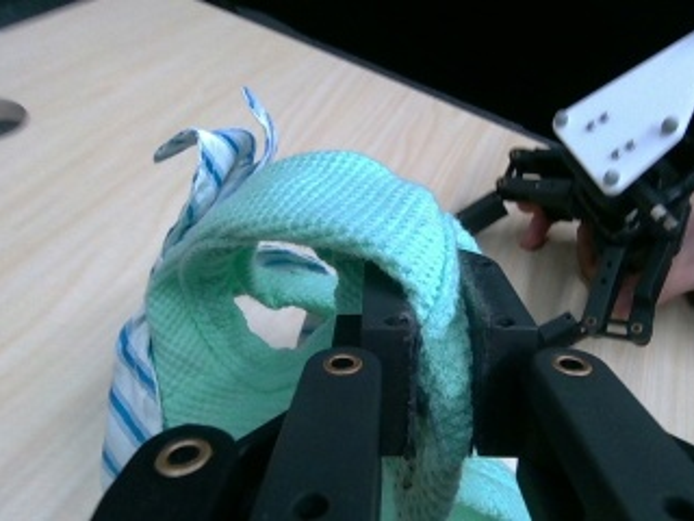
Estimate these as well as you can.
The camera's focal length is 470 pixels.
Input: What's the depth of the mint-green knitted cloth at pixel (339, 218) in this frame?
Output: 9.4 cm
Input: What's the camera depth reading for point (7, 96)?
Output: 36.2 cm
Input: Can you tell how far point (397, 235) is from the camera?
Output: 9.3 cm
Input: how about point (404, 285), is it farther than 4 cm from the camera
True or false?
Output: true
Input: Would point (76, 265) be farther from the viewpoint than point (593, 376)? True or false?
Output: true
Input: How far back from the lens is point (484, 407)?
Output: 7.8 cm
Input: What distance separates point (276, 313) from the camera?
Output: 27.4 cm
